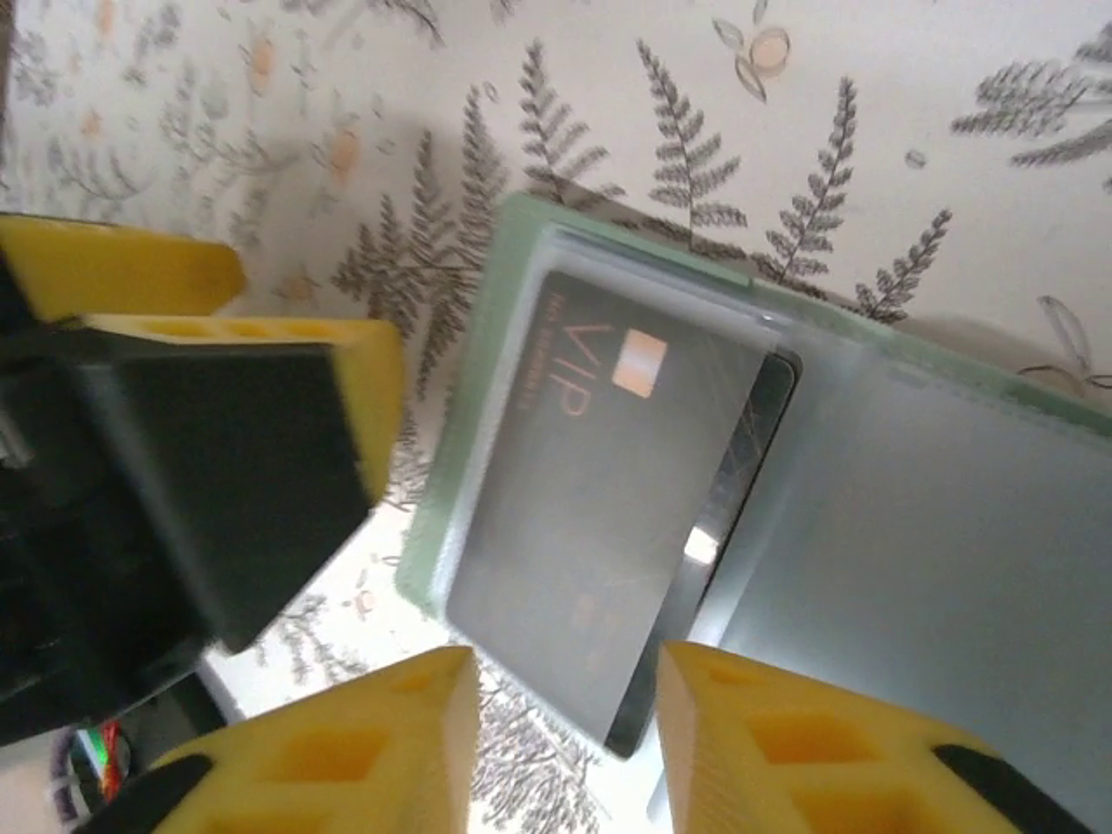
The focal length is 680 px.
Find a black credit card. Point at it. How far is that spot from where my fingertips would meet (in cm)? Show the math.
Where the fingertips would meet: at (569, 674), depth ≈ 9.3 cm
Black credit card: at (622, 417), depth ≈ 13.2 cm
Ahead = object depth - fingertip depth = 13.2 - 9.3 = 3.9 cm
Right of the fingertips ≈ 1.1 cm
Down from the fingertips ≈ -3.5 cm
Distance = sqrt(ahead^2 + right^2 + down^2) = sqrt(3.9^2 + 1.1^2 + (-3.5)^2) = 5.4 cm
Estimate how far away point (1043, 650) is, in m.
0.096
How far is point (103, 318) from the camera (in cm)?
11.0
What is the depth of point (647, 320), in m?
0.130
